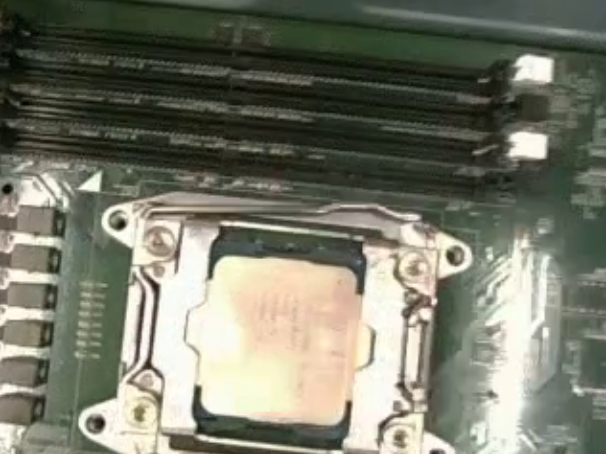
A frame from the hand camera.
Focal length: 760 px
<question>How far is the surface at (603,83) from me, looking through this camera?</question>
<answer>around 23.2 centimeters</answer>
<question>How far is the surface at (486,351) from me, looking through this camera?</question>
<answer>around 21.9 centimeters</answer>
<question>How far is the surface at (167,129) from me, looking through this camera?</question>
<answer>around 21.5 centimeters</answer>
